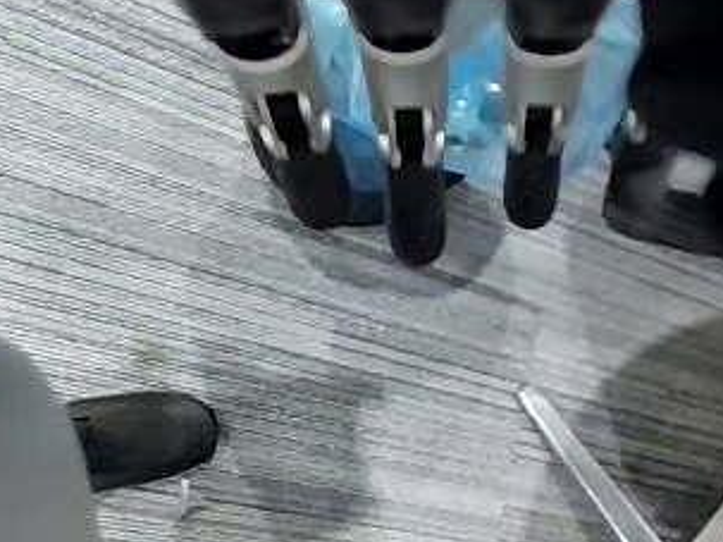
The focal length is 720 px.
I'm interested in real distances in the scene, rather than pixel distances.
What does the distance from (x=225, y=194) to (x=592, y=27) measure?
0.507 metres

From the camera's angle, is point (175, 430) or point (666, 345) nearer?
point (175, 430)

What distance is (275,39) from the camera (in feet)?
0.409

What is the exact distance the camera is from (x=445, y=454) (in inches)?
24.35

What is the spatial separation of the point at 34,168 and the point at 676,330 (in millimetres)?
580

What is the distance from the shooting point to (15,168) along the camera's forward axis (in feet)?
1.888

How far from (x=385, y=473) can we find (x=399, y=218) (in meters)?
0.474

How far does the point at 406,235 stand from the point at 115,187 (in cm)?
46.6

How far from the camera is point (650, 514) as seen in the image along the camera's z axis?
65.8 centimetres

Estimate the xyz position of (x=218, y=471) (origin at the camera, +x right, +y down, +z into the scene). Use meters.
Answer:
(-0.109, 0.155, 0.569)

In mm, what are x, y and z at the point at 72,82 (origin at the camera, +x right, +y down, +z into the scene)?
(-203, -132, 596)

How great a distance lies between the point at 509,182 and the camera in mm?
168

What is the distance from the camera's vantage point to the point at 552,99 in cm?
13.9

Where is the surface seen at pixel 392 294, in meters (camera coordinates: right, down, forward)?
(0.028, 0.021, 0.632)

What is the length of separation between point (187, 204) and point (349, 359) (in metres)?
0.172

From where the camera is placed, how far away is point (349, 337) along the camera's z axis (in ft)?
2.017

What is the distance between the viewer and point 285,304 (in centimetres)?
60.5

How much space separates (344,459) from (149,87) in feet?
1.061

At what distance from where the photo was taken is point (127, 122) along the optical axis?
0.600 m
